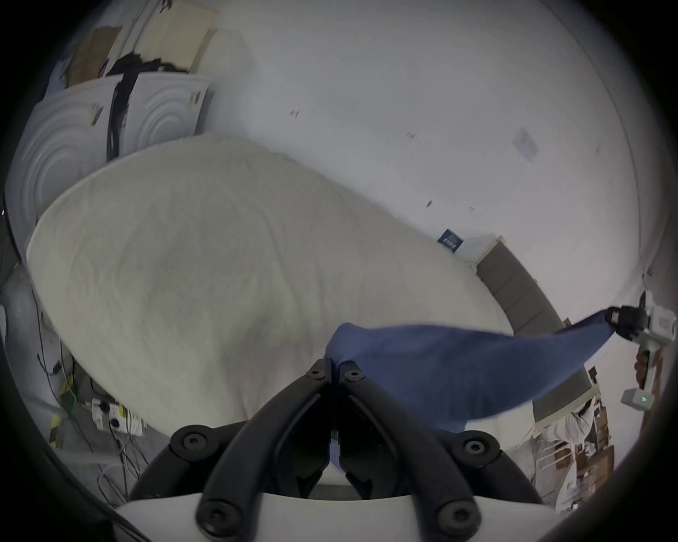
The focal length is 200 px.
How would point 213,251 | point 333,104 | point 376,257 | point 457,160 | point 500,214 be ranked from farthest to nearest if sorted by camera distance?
1. point 500,214
2. point 457,160
3. point 333,104
4. point 376,257
5. point 213,251

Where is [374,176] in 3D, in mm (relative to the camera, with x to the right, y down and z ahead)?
(205, -561, 1090)

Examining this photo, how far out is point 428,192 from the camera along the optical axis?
1.098 metres

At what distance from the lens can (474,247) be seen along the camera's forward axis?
1265mm

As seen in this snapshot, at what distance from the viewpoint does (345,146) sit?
3.269 ft

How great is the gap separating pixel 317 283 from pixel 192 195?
1.376 feet

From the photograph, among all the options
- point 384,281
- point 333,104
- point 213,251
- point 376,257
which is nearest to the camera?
point 213,251

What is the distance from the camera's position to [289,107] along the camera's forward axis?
2.868ft

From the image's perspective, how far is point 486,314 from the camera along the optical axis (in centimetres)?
79.5

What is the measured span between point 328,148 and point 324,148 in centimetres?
2.7

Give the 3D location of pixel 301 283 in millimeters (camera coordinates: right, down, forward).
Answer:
(-80, 24, 416)

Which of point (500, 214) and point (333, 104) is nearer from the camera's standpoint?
point (333, 104)

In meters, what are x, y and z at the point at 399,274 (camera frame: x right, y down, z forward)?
(0.202, 0.007, 0.652)

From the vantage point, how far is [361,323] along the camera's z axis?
16.69 inches

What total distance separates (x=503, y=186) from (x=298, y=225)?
1.341 m

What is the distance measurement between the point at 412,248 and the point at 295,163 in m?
0.766

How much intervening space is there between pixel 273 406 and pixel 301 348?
275mm

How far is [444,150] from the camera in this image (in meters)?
0.923

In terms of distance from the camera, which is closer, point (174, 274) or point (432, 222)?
point (174, 274)

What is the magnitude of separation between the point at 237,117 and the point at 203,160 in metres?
0.656

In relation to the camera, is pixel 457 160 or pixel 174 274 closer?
pixel 174 274

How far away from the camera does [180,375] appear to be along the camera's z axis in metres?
0.196

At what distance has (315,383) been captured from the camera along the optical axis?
79 millimetres
